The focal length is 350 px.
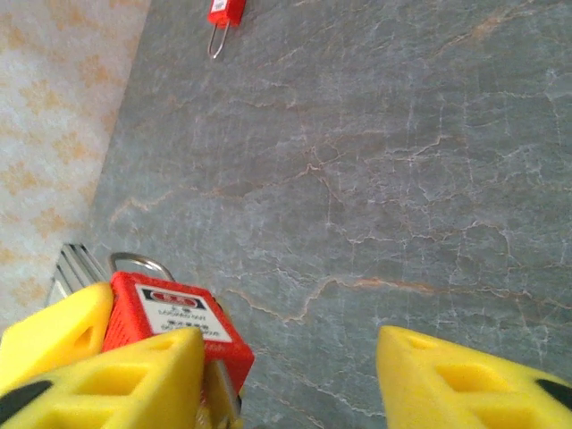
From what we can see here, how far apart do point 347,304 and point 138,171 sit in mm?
378

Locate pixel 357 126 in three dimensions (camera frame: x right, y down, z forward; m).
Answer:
(0.052, -0.065, 0.266)

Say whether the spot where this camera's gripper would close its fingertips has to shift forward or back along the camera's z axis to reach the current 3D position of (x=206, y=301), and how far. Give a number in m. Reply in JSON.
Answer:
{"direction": "forward", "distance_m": 0.037}

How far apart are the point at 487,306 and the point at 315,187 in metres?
0.146

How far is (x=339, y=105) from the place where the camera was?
281 millimetres

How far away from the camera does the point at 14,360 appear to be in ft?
0.326

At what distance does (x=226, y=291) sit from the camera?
33.6 cm

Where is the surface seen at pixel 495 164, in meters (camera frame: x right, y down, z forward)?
(0.119, -0.028, 0.200)

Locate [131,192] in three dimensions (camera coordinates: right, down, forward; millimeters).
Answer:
(-228, -27, 503)

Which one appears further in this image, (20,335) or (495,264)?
(495,264)

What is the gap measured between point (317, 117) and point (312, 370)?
0.660 feet

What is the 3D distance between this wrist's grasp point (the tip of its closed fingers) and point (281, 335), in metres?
0.202

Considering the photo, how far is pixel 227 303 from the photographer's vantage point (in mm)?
332

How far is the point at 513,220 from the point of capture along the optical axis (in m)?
0.190

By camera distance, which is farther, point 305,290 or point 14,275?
point 14,275

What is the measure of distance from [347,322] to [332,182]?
105 mm

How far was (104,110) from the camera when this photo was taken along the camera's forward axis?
0.637 m

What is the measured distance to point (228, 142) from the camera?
37.0 centimetres

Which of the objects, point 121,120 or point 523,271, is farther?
point 121,120

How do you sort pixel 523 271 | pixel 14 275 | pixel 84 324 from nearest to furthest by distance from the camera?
pixel 84 324
pixel 523 271
pixel 14 275

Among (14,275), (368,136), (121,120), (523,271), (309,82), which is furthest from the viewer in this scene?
(14,275)

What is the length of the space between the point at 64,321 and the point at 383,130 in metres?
0.220

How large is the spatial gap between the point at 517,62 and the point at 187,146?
0.340m

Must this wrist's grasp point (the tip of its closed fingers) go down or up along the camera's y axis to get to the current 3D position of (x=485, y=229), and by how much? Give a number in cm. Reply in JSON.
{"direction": "up", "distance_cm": 2.5}

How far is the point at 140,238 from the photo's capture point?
46.6cm

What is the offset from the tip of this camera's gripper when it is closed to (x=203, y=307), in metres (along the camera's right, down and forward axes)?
(-0.031, -0.001, 0.032)

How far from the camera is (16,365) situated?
0.097 m
